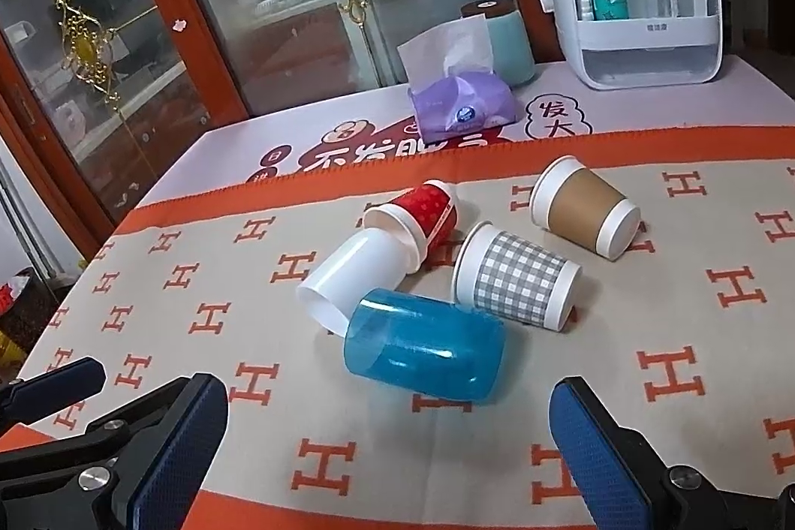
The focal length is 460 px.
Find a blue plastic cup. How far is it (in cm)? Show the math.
Pixel: (436, 349)
Opposite edges: (348, 326), (500, 364)
Span in pixels = √((500 - 348)² + (364 - 326)²) = 157 px
Real span ≈ 11.3 cm
Depth = focal length · real span / span in pixels = 460 · 11.3 / 157 = 33.1 cm
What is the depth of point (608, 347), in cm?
32.8
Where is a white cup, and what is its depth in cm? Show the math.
Pixel: (369, 260)
Opposite edges: (312, 318), (397, 239)
Span in pixels = √((397 - 312)² + (318 - 239)²) = 116 px
Real span ≈ 10.8 cm
Depth = focal length · real span / span in pixels = 460 · 10.8 / 116 = 42.8 cm
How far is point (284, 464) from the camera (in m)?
0.34
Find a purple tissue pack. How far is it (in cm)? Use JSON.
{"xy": [470, 101], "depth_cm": 59.8}
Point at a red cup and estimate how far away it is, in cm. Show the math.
Pixel: (420, 217)
Opposite edges: (399, 196), (442, 242)
Span in pixels = √((442 - 399)² + (242 - 196)²) = 63 px
Real span ≈ 6.0 cm
Depth = focal length · real span / span in pixels = 460 · 6.0 / 63 = 43.8 cm
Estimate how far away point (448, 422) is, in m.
0.33
